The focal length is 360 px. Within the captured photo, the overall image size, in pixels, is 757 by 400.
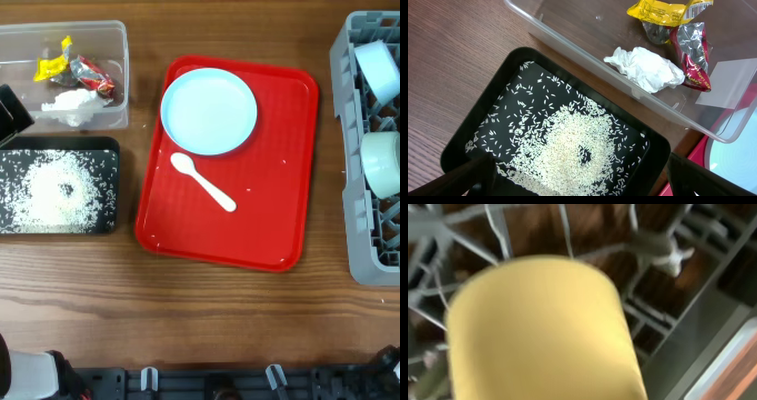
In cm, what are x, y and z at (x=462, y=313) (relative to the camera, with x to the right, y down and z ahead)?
(-4.3, 0.4, 12.3)

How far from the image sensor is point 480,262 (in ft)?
0.684

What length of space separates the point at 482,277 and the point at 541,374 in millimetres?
44

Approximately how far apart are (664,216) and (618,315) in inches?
3.99

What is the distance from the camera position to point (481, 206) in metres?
0.188

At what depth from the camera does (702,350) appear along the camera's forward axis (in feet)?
0.585

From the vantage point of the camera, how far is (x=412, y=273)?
20.3 centimetres

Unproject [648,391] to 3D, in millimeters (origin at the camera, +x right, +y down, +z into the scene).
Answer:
(35, 49, 203)

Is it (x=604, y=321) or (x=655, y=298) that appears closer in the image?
(x=604, y=321)

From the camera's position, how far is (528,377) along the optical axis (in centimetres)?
10.4

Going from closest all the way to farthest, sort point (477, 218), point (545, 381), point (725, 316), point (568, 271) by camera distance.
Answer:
point (545, 381), point (568, 271), point (725, 316), point (477, 218)

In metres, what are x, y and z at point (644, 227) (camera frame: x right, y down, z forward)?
(0.036, -0.044, 0.212)

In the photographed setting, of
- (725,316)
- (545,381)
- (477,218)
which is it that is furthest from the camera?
(477,218)

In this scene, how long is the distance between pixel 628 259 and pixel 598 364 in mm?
115

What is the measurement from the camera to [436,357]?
0.712 ft

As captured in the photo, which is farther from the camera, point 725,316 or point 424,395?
point 424,395

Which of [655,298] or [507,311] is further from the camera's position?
[655,298]

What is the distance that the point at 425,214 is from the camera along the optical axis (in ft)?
0.584

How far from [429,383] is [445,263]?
3.05 inches

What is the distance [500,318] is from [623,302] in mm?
110

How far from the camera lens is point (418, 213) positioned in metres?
0.172

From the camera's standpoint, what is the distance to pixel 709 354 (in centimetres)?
17.3
